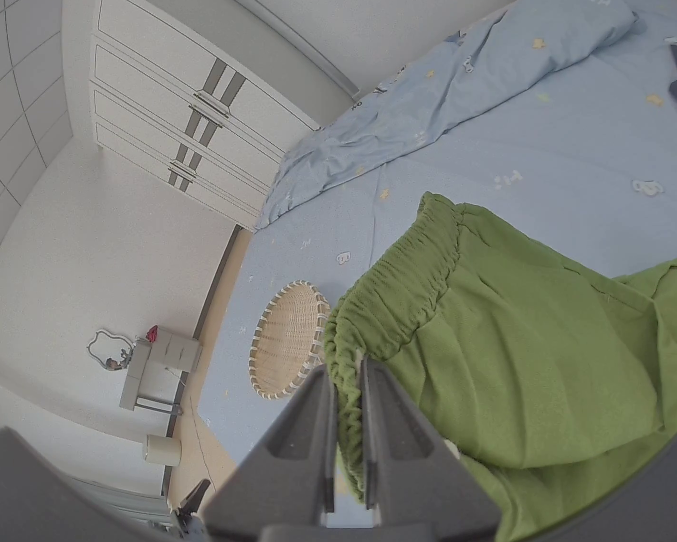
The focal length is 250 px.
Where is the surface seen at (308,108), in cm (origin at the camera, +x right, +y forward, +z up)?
(-16.7, 114.4, 86.3)

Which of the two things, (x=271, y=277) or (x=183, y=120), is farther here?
(x=183, y=120)

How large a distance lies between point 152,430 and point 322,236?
11.715ft

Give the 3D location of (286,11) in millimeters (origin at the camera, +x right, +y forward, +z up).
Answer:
(-315, 949, 1482)

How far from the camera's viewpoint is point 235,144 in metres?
1.392

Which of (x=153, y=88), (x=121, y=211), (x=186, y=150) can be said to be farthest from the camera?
(x=121, y=211)

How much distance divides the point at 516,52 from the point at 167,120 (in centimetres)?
184.7

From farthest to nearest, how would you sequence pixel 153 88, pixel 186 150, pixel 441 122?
pixel 186 150
pixel 153 88
pixel 441 122

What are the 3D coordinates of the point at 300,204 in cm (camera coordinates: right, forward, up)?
(-15.7, 98.1, 26.9)

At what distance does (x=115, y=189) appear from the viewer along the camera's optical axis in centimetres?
231.8

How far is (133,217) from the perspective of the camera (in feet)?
8.216

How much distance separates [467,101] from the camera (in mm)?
449

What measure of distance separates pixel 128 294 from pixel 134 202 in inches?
45.10

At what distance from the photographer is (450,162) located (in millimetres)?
473

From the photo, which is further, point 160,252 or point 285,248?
point 160,252

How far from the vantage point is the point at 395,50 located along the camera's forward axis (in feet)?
3.578

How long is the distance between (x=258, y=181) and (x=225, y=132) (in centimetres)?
46.6

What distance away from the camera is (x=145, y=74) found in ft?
3.019

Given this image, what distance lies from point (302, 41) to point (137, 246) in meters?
2.925

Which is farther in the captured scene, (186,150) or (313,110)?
(186,150)

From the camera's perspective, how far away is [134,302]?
252.4 centimetres

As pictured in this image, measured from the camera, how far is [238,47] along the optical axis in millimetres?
878

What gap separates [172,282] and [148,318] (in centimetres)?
54.7
